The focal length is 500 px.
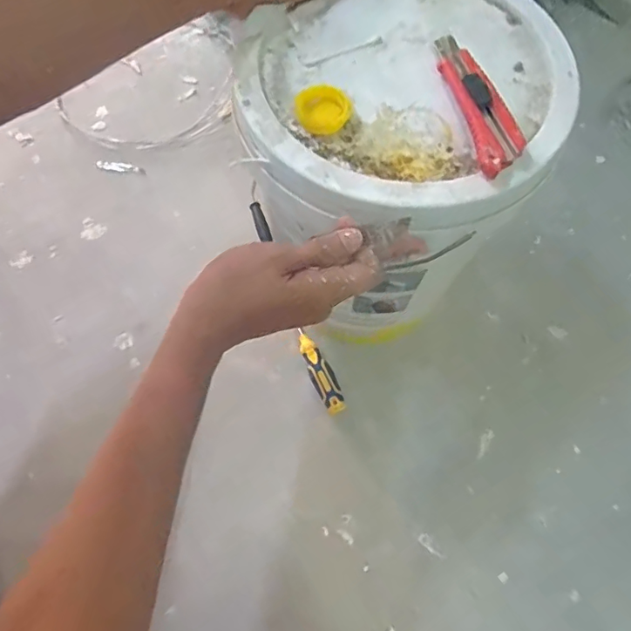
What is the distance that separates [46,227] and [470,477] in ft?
2.374

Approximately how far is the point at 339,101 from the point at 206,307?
198 millimetres

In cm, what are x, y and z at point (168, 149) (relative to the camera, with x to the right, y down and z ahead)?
(-24.6, -27.8, 83.2)

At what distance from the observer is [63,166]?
2.682 ft

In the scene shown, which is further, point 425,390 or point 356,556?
point 425,390

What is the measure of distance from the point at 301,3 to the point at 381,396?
0.480 meters

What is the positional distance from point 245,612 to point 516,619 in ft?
1.066

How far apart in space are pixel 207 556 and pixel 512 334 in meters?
0.511

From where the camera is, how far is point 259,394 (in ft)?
2.294

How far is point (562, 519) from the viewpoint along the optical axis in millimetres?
628

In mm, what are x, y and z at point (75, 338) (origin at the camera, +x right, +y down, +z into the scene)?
(-346, 33, 715)

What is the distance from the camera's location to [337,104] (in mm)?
391

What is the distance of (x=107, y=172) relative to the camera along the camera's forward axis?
0.818 metres

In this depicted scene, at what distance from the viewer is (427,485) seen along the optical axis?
655 mm

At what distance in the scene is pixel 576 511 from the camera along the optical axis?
2.069 feet

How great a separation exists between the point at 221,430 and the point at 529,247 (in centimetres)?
54.3

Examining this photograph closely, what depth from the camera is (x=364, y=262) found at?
362 millimetres

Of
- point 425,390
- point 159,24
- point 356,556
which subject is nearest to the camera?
point 159,24

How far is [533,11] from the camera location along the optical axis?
44.5cm

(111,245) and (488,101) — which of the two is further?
(111,245)

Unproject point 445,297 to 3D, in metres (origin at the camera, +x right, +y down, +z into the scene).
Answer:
(0.188, -0.026, 0.719)

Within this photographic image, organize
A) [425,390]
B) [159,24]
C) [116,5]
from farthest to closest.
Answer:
[425,390]
[159,24]
[116,5]

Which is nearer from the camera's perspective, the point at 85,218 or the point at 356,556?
the point at 356,556
